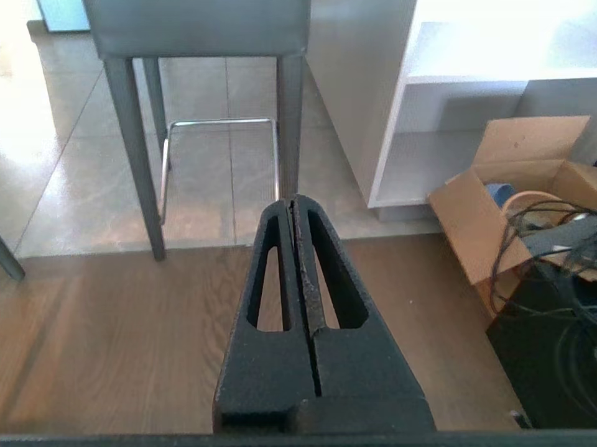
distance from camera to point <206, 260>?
Close to 108.7 cm.
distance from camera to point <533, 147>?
Close to 105.7 cm.
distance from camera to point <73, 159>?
Close to 137.9 cm.
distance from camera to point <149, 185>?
Close to 91.5 cm.
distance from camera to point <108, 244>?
Close to 110.3 cm.
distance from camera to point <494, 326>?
Close to 94.8 cm.
